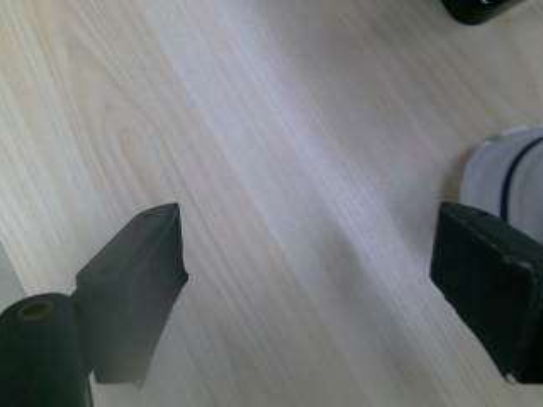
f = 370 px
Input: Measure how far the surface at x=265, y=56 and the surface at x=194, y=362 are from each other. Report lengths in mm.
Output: 141
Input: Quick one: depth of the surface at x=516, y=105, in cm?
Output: 16.4
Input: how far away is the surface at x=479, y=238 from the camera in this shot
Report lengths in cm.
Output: 8.0
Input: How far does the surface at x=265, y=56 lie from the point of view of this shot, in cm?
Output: 17.3
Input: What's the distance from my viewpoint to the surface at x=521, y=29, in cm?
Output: 16.7
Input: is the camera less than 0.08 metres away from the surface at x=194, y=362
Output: no
